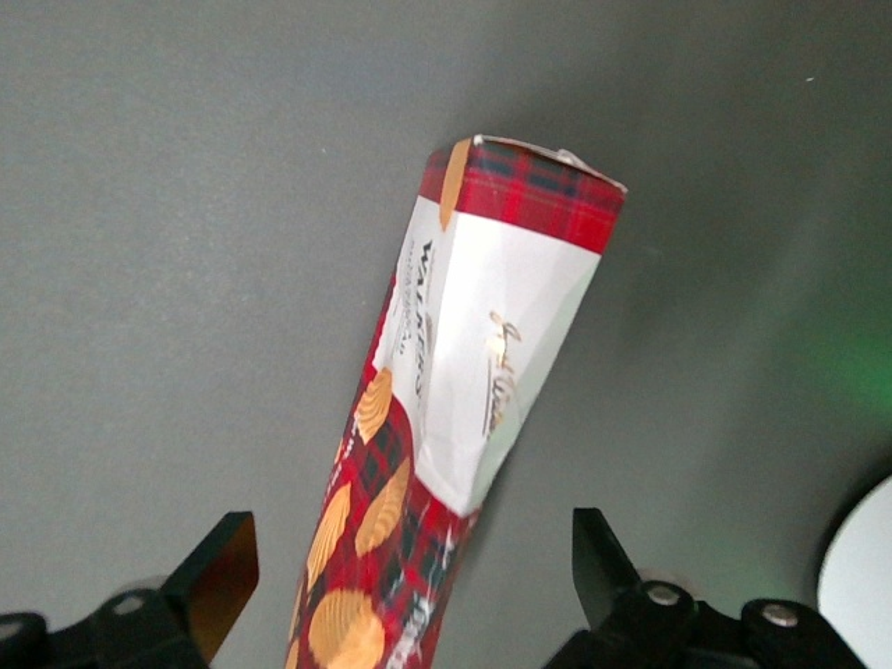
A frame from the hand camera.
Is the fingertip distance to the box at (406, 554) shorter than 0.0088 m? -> no
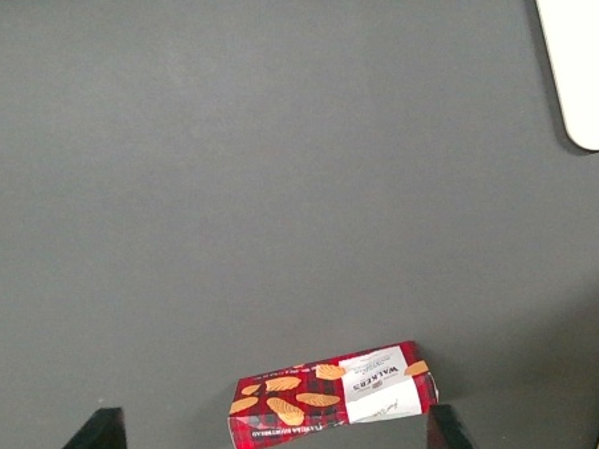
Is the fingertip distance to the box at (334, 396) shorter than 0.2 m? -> no
